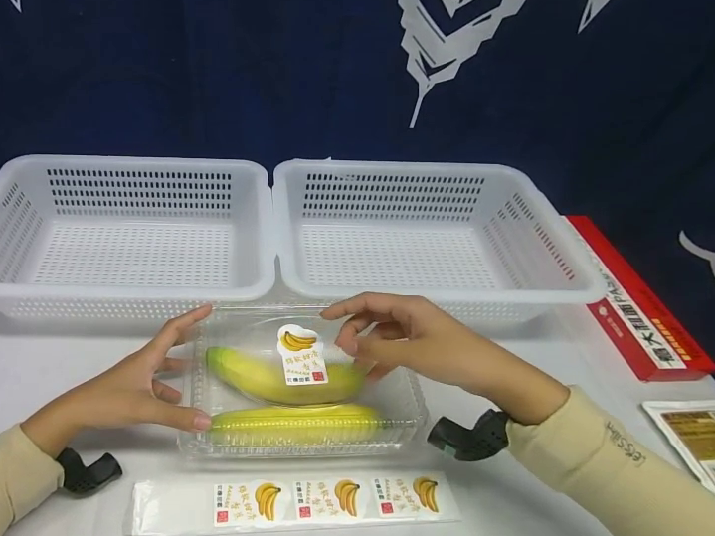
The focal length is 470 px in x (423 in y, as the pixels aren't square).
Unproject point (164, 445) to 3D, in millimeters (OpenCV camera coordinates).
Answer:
(-190, 197, 443)

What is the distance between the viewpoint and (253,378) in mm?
475

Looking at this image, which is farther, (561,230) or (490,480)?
(561,230)

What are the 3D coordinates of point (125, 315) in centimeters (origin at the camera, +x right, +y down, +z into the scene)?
(-26.6, 6.2, 50.6)

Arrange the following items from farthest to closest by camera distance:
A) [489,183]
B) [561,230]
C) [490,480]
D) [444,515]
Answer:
[489,183]
[561,230]
[490,480]
[444,515]

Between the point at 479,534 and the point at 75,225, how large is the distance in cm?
61.4

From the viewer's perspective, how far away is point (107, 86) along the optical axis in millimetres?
514

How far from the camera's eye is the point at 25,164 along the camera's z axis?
540 mm

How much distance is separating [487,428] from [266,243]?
0.945ft

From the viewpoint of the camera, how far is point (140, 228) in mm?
625

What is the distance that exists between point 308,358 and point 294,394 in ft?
0.21

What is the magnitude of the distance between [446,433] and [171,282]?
0.38m

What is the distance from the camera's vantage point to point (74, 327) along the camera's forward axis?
1.654ft

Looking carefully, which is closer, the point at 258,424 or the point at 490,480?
the point at 258,424

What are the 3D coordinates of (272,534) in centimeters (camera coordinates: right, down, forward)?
(-7.3, 25.5, 40.3)

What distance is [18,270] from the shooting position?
20.44 inches

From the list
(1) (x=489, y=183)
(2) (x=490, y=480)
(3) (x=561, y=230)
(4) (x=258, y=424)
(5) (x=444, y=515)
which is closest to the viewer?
(4) (x=258, y=424)

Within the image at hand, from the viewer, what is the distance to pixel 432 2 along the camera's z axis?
1.682ft

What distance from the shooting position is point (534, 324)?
2.132 ft

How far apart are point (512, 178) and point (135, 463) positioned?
0.61m

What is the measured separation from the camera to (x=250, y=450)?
400 millimetres

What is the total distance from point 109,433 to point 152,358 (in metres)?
0.12
